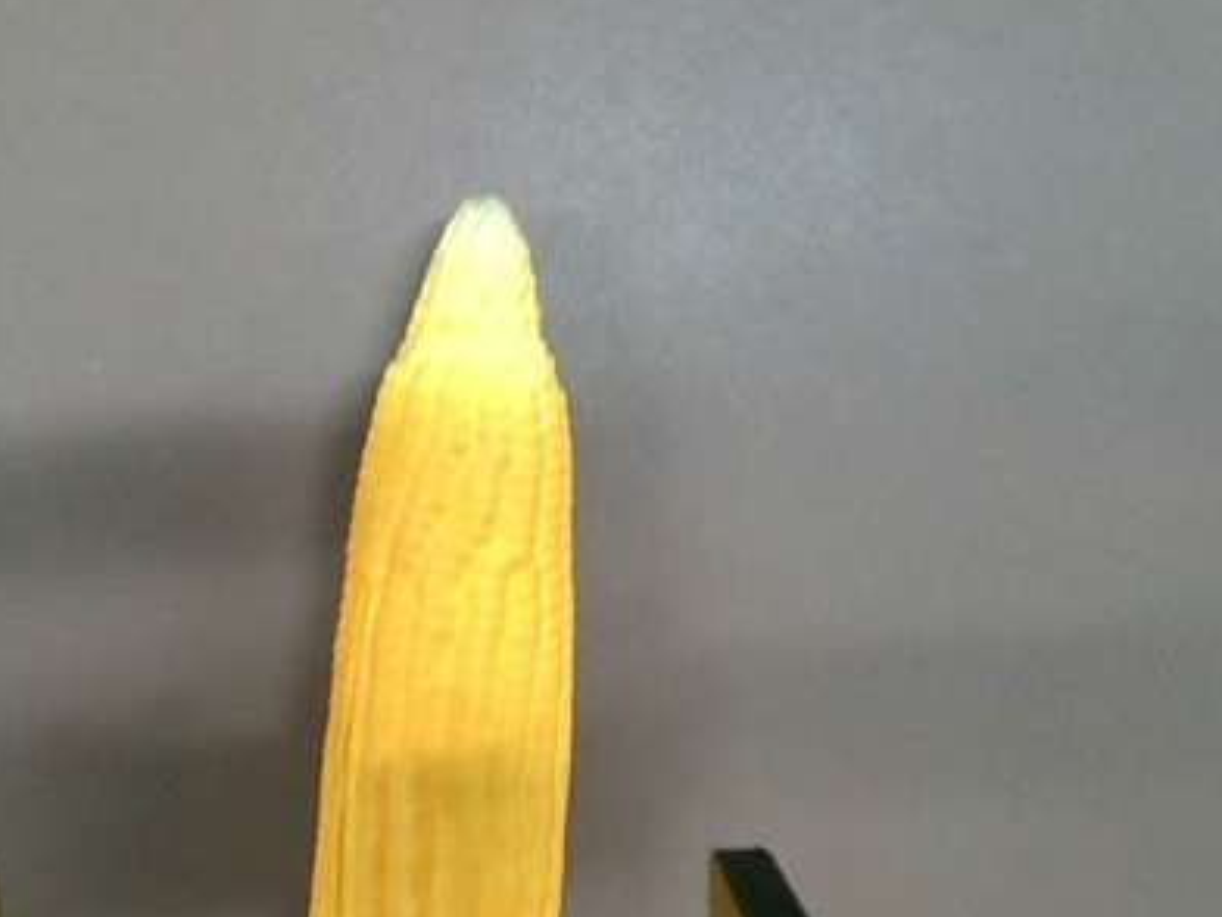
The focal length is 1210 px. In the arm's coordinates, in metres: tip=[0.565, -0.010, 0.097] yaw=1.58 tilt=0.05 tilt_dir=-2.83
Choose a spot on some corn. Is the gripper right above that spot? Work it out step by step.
Corn: pixel (450, 737)
Spot straight below the gripper: (380, 737)
Offset right in the picture ≈ 0.013 m
Offset up in the picture ≈ 0.000 m
Picture right, in the arm's axes = (cos(yaw), sin(yaw)) = (cos(1.58), sin(1.58)) = (-0.009, 1.000)
Picture up, in the arm's axes = (-sin(yaw), cos(yaw)) = (-1.000, -0.009)
Move = offset right * picture right + offset up * picture up = 0.013 * (-0.009, 1.000) + 0.000 * (-1.000, -0.009) = (0.000, 0.013) m
Goal = tip + move = (0.565, -0.010) + (0.000, 0.013) = (0.565, 0.003) m
Length of the move = sqrt(0.000^2 + 0.013^2) = 0.013 m
Lined up (within 0.02 m)? 0.013 < 0.02, so yes
